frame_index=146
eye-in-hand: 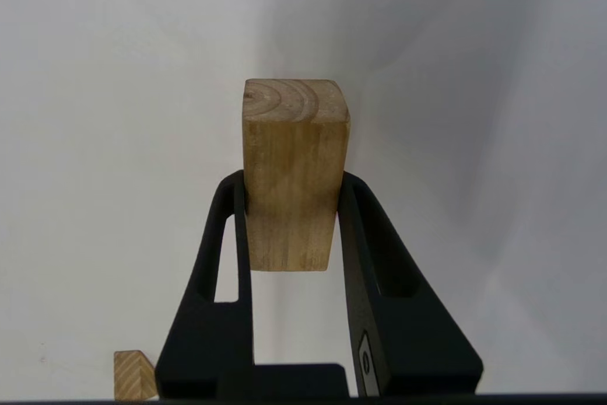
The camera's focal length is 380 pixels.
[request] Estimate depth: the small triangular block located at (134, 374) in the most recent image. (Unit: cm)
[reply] 27.5 centimeters
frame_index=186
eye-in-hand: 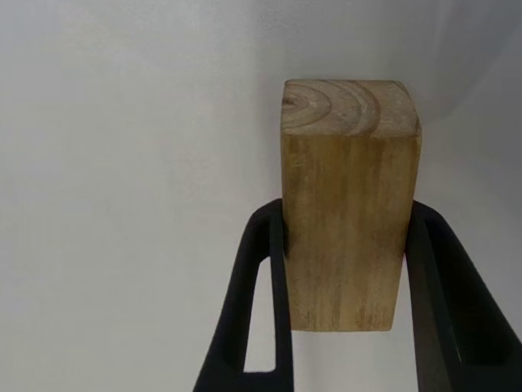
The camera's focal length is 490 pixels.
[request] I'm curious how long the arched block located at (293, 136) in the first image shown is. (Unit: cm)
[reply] 6.3 centimeters
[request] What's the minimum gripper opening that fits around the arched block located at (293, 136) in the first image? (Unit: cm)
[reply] 2.9 centimeters
